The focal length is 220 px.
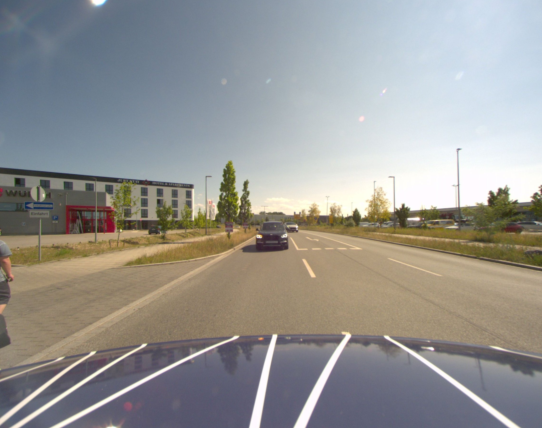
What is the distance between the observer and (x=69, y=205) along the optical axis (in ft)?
109

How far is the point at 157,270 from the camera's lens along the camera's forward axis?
7.88 m

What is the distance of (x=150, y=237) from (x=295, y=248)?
2373cm

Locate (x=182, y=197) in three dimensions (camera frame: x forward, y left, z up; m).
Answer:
(69.54, 27.83, 5.02)

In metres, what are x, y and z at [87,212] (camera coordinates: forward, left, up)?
(37.75, 31.17, 0.28)

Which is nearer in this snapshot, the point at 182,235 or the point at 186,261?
the point at 186,261

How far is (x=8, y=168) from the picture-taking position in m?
51.5

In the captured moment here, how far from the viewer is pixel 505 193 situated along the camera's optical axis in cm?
2114

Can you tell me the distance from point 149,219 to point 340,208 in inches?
2136

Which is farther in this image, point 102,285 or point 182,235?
point 182,235

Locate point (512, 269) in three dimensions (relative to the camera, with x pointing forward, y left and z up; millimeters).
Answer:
(7332, -8482, -1953)

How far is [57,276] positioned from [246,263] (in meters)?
6.09

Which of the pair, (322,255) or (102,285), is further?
(322,255)

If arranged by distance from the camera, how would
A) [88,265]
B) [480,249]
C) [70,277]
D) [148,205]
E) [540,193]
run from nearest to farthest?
[70,277] → [88,265] → [480,249] → [540,193] → [148,205]

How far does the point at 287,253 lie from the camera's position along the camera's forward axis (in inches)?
459

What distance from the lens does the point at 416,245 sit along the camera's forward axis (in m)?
13.7

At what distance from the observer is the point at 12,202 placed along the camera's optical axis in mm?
30717

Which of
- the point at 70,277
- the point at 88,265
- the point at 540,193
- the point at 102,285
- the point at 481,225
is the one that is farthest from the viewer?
the point at 540,193

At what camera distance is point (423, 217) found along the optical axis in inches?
1254

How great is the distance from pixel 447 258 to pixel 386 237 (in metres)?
11.7

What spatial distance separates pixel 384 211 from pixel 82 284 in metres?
36.1

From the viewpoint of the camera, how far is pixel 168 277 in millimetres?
6830

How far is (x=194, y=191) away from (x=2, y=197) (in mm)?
43233
